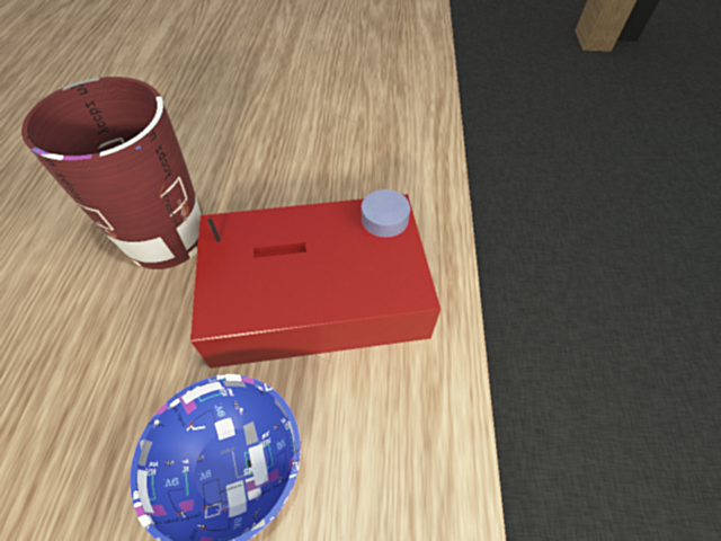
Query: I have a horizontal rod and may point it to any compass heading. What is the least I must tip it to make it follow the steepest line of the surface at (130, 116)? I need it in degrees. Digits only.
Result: 88
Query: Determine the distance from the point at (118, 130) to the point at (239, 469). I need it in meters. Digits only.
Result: 0.297
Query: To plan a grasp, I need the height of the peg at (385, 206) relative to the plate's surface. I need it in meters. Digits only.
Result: 0.015
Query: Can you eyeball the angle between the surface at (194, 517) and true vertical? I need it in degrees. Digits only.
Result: 41
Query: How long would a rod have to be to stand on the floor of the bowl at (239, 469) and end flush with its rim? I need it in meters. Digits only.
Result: 0.040
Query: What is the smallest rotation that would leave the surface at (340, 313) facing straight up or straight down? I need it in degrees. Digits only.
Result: 0
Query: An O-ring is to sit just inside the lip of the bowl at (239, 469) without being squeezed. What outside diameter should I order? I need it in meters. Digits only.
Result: 0.099
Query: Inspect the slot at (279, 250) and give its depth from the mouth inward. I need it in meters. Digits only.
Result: 0.008
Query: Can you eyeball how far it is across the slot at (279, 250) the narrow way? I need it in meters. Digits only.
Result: 0.011
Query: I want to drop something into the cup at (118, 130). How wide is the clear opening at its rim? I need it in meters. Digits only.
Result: 0.089
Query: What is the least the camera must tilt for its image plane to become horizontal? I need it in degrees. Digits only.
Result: 34
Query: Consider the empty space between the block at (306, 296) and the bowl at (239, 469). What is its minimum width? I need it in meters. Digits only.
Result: 0.027
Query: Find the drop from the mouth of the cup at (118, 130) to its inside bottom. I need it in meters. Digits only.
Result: 0.142
